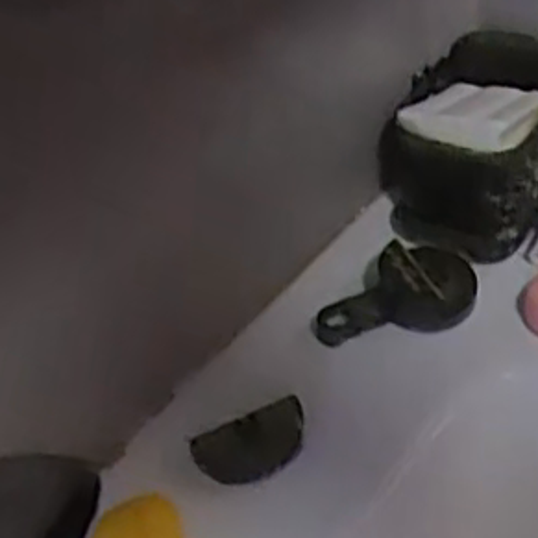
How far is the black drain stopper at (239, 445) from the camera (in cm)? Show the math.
Opposite edges: (193, 462), (304, 413)
Real span ≈ 6.0 cm
Span in the image = sqrt((304 - 193)^2 + (462 - 413)^2) = 121 px
Focal length ≈ 1050 px
Distance from the camera = focal length * real span / span in the image = 1050 * 6.0 / 121 = 52.1 cm
